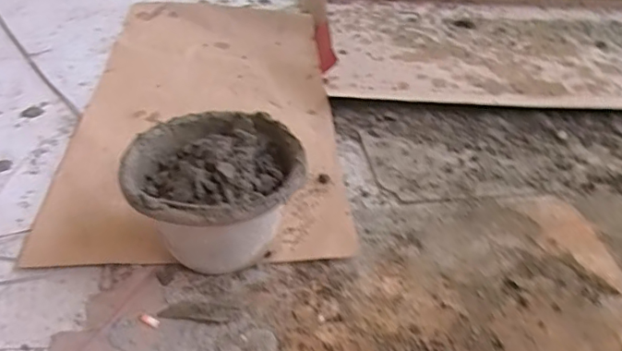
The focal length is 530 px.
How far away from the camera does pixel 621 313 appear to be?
30.16 inches

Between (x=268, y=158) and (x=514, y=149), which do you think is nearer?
(x=268, y=158)

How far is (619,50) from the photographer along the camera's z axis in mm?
1434

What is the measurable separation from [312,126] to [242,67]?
282 mm

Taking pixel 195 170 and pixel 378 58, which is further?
pixel 378 58

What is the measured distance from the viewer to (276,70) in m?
1.253

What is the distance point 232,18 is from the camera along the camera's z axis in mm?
1397

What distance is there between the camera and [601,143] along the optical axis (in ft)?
3.577

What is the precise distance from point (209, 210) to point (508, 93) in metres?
0.838

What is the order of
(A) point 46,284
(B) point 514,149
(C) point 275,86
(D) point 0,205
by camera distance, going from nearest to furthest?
(A) point 46,284, (D) point 0,205, (B) point 514,149, (C) point 275,86

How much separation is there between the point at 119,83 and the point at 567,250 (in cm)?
94.9

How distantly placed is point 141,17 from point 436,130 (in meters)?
0.867

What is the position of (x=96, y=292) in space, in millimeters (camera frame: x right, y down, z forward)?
(-302, 165, 747)

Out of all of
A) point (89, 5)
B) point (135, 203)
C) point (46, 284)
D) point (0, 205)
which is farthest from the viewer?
point (89, 5)

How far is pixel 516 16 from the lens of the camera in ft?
5.198

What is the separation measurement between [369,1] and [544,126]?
0.690 meters

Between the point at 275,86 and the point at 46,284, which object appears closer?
the point at 46,284

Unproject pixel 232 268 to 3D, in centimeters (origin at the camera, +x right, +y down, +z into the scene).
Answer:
(-11.4, 13.4, 76.8)

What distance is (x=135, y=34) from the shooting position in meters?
1.342

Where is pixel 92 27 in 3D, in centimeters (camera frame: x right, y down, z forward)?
(-57.5, -39.0, 139.7)

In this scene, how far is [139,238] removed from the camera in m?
0.808

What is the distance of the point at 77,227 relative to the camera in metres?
0.839

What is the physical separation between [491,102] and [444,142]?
209 millimetres
